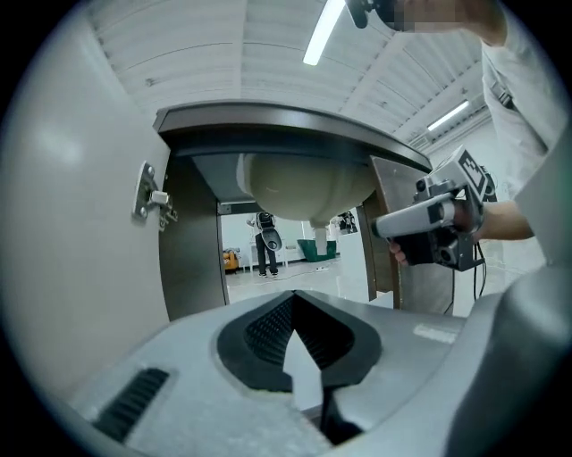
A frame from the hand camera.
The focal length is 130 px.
How much farther from the viewer is the spot at pixel (241, 243) than the spot at pixel (384, 188)? A rough figure will do. 3765 mm
How much farther from the viewer is the spot at pixel (352, 270) than the spot at pixel (173, 221)? A rough figure will do. 1517 mm
How much farther from the viewer is the spot at pixel (328, 278) than the spot at pixel (404, 220)? A rough figure will do. 1835 mm
Work out how far the spot at pixel (213, 268) is from the camera's viewpoint. A rough figure will do. 396 mm
What is the direct line distance between the spot at pixel (213, 268) and the spot at pixel (384, 188)? A rough figure will do. 508 mm
Find the distance between the spot at pixel (173, 221) and the spot at pixel (241, 243). A rough figure will do. 4019 mm
So how far is the spot at pixel (352, 270) from the spot at pixel (404, 220)? A rough figure will do. 1861 mm
